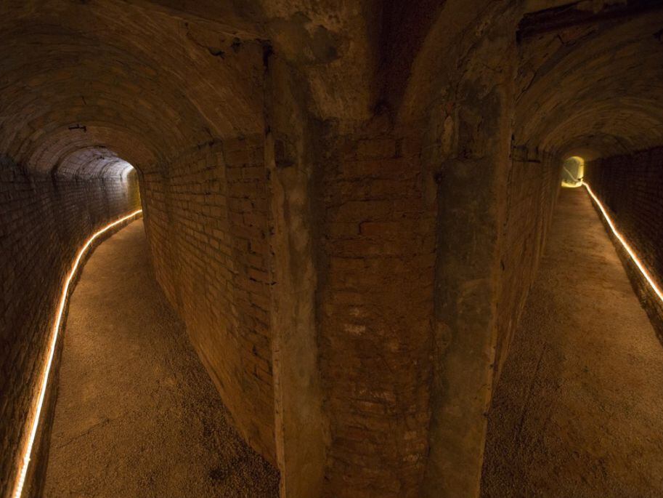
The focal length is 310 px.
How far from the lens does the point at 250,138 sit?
92.5 inches

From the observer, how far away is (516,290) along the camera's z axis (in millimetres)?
4164

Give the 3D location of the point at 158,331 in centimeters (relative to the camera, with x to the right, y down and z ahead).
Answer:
(-288, 138, 514)

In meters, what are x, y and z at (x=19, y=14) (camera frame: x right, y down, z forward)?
(-1.77, -1.33, 1.76)

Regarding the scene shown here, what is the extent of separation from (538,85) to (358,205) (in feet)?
5.60

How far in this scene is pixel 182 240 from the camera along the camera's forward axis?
4532mm

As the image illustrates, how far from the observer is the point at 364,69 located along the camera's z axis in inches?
68.1

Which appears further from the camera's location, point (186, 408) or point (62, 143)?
point (62, 143)

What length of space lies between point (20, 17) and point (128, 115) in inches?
86.7

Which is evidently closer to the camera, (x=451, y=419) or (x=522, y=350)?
(x=451, y=419)

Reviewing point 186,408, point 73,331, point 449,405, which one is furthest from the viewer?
point 73,331

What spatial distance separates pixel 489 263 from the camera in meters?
1.98

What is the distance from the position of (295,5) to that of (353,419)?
268 cm

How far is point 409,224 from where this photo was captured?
2021mm

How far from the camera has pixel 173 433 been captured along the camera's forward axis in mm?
3319

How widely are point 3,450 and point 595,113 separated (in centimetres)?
769

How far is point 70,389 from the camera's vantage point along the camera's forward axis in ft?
13.0

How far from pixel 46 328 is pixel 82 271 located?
4539mm

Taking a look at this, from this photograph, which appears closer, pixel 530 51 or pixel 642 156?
pixel 530 51

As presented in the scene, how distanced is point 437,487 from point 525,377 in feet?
7.59

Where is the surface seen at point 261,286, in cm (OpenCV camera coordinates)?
(-55, 29, 244)

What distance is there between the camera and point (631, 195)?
776cm

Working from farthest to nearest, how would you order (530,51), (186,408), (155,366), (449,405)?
(155,366) > (186,408) > (449,405) > (530,51)
